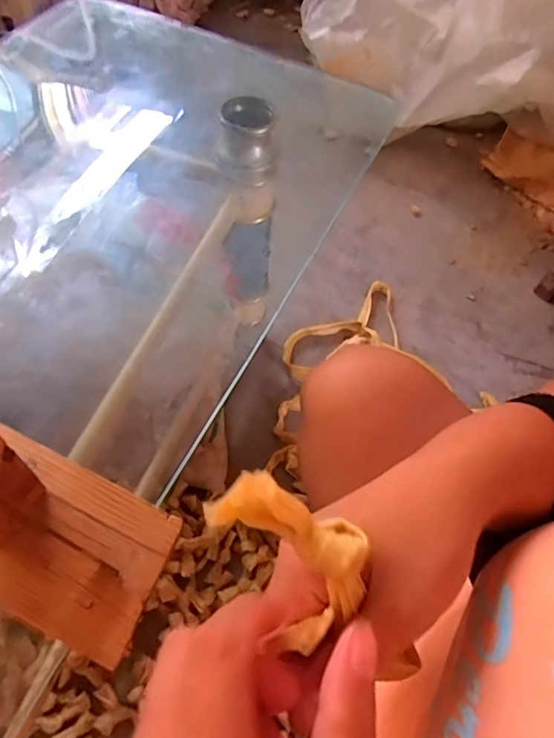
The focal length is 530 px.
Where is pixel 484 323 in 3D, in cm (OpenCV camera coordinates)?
(41.3, -9.1, 105.7)

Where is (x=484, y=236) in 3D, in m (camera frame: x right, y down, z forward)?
(0.460, -0.294, 1.176)

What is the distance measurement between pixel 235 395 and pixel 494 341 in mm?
523

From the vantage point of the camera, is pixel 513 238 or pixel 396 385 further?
pixel 513 238

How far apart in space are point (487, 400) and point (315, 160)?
569 millimetres

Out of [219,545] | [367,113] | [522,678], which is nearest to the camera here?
[522,678]

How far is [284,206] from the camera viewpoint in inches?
45.25

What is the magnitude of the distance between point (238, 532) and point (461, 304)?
64.2 centimetres

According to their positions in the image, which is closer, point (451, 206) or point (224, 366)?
point (224, 366)

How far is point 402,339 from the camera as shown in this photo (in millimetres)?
1003

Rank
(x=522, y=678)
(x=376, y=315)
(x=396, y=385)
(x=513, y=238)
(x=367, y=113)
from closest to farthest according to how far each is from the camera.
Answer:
(x=522, y=678) → (x=396, y=385) → (x=367, y=113) → (x=376, y=315) → (x=513, y=238)

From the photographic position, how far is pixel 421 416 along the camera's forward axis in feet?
1.322

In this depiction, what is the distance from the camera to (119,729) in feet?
2.161

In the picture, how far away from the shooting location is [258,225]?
2.409 feet

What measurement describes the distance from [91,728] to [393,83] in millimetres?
1268

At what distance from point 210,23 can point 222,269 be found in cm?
118.6

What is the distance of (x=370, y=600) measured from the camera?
21.4 centimetres

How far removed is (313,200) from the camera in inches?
44.69

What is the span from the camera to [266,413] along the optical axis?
927mm

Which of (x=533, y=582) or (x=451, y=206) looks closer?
(x=533, y=582)

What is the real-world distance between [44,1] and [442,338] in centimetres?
120.1

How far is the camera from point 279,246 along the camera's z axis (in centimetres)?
121.2

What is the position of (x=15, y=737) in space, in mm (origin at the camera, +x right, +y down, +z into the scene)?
(-312, 439, 632)
